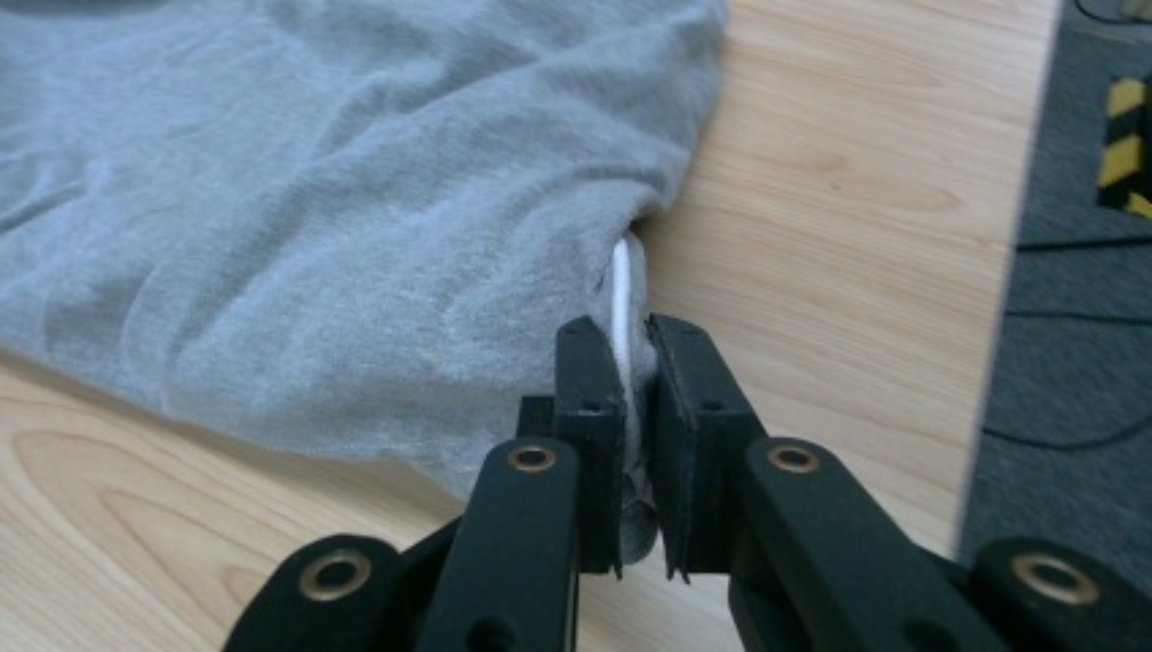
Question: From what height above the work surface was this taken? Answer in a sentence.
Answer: It's 177 mm up.

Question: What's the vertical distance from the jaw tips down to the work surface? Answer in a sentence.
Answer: The drop is 75 mm.

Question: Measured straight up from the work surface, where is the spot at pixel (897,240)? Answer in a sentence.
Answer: It's 0 mm up.

